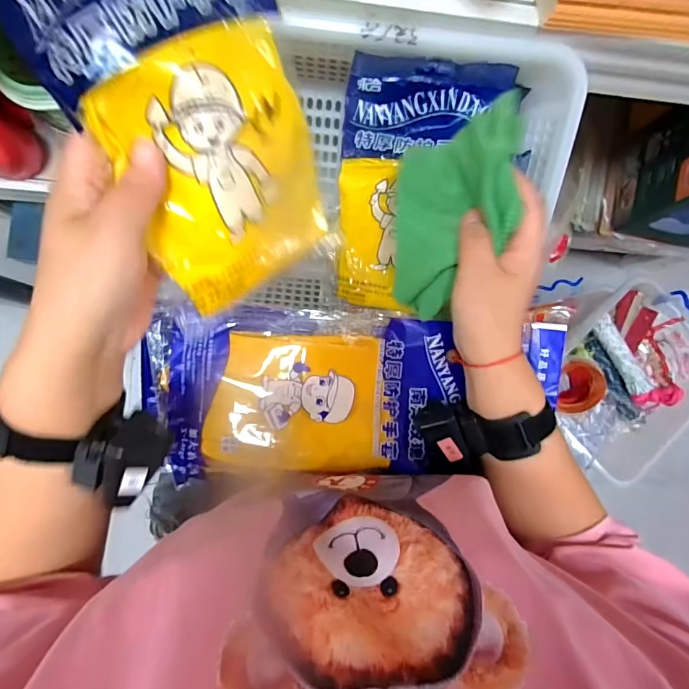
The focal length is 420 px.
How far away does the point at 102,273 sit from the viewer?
20.9 centimetres

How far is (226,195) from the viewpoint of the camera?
0.25m

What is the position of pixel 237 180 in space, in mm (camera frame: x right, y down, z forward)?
(-63, -95, 247)

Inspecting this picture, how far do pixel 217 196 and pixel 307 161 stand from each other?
0.07 metres

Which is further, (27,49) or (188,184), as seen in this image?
(188,184)

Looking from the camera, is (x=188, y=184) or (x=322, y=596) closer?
(x=322, y=596)

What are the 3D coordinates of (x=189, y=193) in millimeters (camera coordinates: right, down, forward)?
(-87, -85, 238)

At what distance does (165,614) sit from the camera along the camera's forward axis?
191mm

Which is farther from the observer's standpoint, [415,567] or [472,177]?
[472,177]

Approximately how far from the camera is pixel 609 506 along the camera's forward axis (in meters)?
1.11

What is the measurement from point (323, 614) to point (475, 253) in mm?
245

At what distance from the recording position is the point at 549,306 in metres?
0.89

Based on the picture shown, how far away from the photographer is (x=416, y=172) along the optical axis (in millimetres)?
317

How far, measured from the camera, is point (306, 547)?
22.6 centimetres

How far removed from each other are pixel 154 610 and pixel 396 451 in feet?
0.75

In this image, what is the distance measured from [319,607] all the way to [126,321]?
0.18m

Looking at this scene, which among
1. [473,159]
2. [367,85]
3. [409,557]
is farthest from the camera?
[367,85]

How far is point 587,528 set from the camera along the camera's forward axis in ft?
1.07

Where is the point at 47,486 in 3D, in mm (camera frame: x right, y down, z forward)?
(-186, 89, 264)

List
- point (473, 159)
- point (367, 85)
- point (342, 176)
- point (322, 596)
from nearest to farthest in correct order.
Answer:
point (322, 596), point (473, 159), point (367, 85), point (342, 176)

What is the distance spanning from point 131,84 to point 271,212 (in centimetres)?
10.0

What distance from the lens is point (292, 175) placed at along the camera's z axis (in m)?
0.28

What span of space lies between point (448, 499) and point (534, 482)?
104 mm
